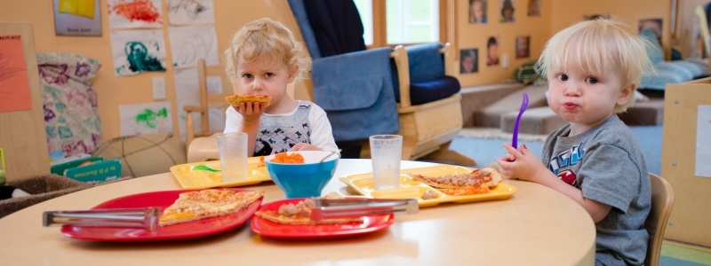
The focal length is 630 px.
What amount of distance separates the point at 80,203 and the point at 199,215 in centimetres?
31

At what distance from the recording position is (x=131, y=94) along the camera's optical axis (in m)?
3.25

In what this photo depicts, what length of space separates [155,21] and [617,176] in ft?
8.87

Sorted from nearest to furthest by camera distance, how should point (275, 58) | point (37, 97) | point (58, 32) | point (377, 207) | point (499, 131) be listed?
point (377, 207) → point (275, 58) → point (37, 97) → point (58, 32) → point (499, 131)

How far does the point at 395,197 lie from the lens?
3.57 ft

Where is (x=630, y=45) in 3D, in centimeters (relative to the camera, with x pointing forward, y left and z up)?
(127, -56, 18)

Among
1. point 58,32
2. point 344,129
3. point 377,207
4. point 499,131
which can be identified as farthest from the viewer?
point 499,131

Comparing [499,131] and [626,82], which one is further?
[499,131]

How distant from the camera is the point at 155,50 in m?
3.30

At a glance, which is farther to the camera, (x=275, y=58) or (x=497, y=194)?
(x=275, y=58)

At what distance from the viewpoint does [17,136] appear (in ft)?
7.19

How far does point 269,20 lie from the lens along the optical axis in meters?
1.85

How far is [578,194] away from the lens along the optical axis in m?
1.18

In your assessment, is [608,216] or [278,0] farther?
[278,0]

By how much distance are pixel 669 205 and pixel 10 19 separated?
2760 mm

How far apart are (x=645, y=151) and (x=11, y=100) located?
12.1 ft

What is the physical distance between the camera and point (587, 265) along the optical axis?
2.62 ft

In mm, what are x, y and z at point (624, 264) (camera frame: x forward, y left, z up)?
(1165, -499, -245)

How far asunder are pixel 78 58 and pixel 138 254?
242 centimetres

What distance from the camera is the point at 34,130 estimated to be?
2.23 meters

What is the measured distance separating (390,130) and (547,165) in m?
2.04

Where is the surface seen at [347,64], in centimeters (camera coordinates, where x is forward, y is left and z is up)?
(347, 4, 38)

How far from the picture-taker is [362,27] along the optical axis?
384 cm
